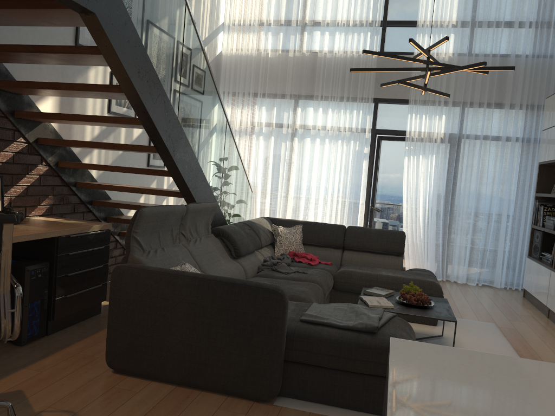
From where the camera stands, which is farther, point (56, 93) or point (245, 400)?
point (56, 93)

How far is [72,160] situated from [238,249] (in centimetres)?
168

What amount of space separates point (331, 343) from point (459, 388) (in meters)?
1.70

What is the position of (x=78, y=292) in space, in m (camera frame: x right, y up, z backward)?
(-1.47, -0.63, -3.55)

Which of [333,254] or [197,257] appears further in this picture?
[333,254]

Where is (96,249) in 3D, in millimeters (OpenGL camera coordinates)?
(-1406, -322, -3729)

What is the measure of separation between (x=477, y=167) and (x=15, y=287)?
5847 millimetres

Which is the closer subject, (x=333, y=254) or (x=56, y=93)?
(x=56, y=93)

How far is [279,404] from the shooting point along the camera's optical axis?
8.62 ft

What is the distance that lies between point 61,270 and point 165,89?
147 cm

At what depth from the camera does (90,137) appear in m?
4.48

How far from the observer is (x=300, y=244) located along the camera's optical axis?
206 inches

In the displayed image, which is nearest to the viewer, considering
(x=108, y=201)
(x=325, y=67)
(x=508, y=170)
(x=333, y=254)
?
(x=108, y=201)

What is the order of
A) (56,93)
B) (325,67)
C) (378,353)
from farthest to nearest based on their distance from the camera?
(325,67), (56,93), (378,353)

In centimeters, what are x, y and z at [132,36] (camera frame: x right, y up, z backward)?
(-86, 102, -286)

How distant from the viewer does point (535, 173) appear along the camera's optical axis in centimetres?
640

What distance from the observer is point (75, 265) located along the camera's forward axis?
138 inches

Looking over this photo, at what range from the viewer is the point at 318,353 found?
2626 millimetres

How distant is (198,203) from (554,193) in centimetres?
449

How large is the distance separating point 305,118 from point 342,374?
16.4 feet

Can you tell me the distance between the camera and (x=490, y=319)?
4834 mm

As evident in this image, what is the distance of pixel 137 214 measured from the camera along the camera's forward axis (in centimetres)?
287

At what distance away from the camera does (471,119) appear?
21.1 ft
